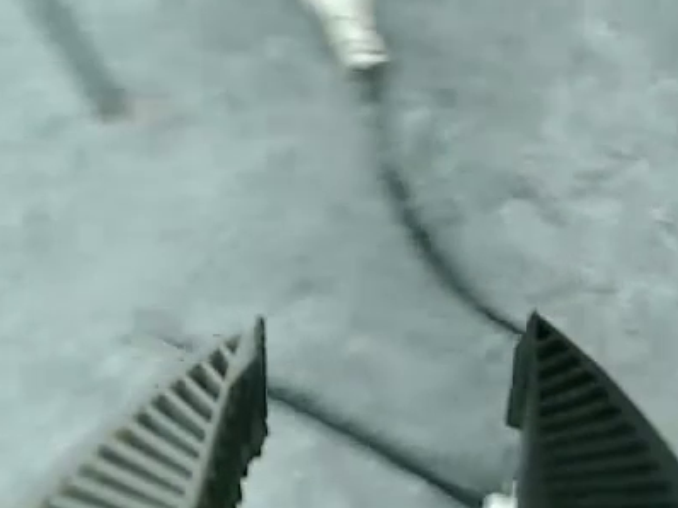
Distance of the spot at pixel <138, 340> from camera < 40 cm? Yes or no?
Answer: Yes
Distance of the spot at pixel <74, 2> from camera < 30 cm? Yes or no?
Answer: Yes
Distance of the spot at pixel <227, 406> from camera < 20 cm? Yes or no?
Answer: Yes
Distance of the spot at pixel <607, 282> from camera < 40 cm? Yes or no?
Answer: Yes
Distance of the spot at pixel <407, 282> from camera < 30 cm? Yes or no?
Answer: Yes
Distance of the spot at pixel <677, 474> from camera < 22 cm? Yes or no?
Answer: Yes
